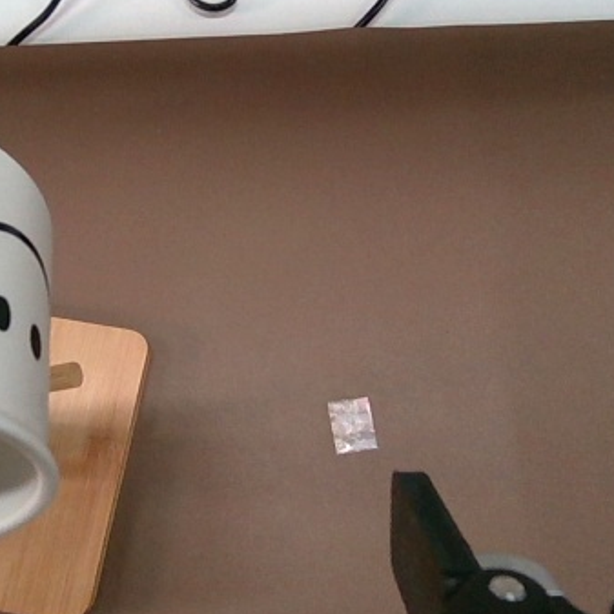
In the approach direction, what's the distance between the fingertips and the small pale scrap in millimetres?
The along-axis distance from the fingertips to the small pale scrap works out to 237 mm.

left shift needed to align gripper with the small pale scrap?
nope

